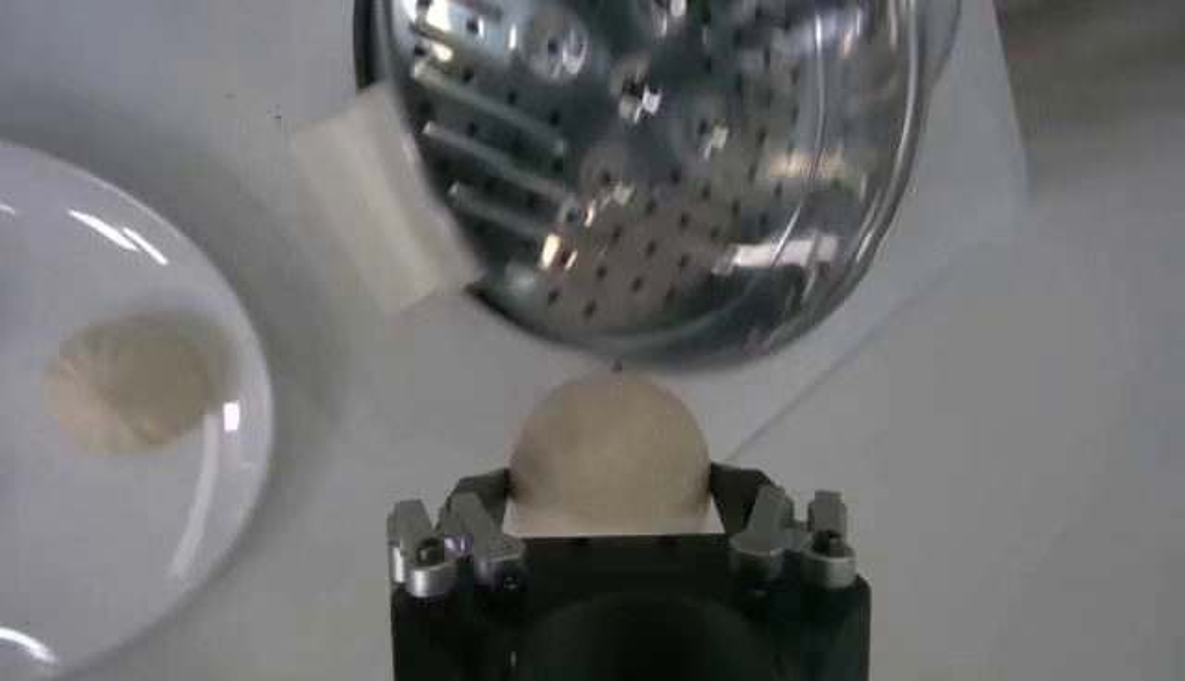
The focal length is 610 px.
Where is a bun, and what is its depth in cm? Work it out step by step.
Location: (610, 448)
Endpoints: (513, 453), (708, 453)
Span in the image = 708 − 513 = 195 px
Physical span ≈ 7.6 cm
Depth = focal length × physical span / span in the image = 610 × 7.6 / 195 = 23.8 cm
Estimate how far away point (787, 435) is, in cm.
61.2
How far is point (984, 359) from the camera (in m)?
0.669
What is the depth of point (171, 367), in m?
0.369
